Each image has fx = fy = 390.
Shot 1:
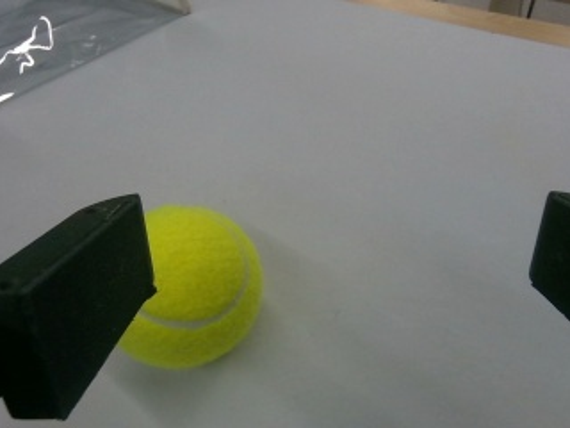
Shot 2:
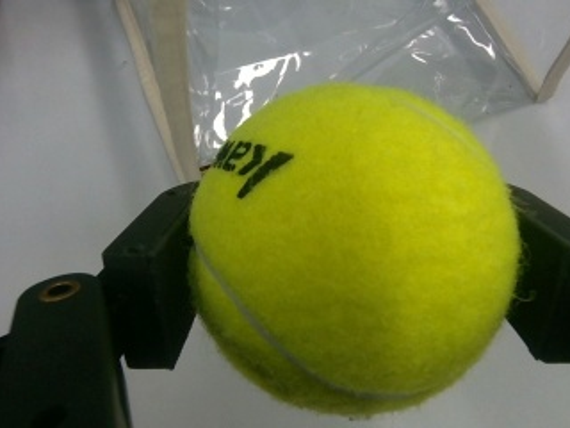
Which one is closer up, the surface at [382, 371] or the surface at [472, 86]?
The surface at [382, 371]
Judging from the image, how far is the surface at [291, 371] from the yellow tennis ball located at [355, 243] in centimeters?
~2.4 cm
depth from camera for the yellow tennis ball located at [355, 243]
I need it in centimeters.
~6.0 cm
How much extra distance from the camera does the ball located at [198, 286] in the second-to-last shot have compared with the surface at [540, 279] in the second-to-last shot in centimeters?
~5.8 cm
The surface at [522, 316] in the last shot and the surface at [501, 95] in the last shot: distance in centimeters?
~22.9 cm
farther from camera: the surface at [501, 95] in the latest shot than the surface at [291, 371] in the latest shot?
Yes
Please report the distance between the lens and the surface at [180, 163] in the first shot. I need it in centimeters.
~27.5 cm
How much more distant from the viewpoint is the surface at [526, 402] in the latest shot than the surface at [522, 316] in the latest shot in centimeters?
~12.1 cm
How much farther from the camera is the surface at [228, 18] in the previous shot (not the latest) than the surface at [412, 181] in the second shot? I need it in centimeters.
37.1 cm
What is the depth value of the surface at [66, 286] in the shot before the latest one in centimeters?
~6.5 cm
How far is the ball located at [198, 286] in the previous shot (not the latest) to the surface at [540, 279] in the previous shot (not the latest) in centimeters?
~10.6 cm
